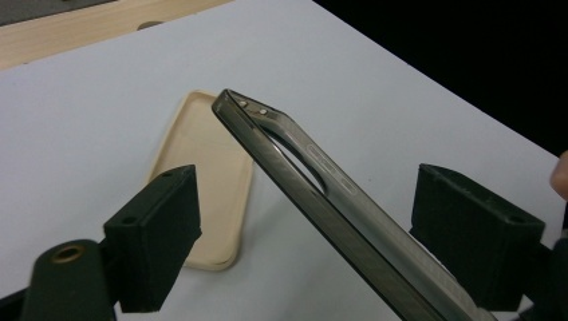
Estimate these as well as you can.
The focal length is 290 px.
Does the point at (458, 147) or the point at (363, 308) sit farther from the camera? Answer: the point at (458, 147)
Determine the distance from the point at (206, 63) to the point at (458, 147). Give it in cm. Answer: 31.7 cm
What's the camera depth reading for the point at (160, 55), in cm? Answer: 32.7 cm
Is the point at (275, 80) nearer to the point the photo was taken from than the point at (383, 280)? Answer: no
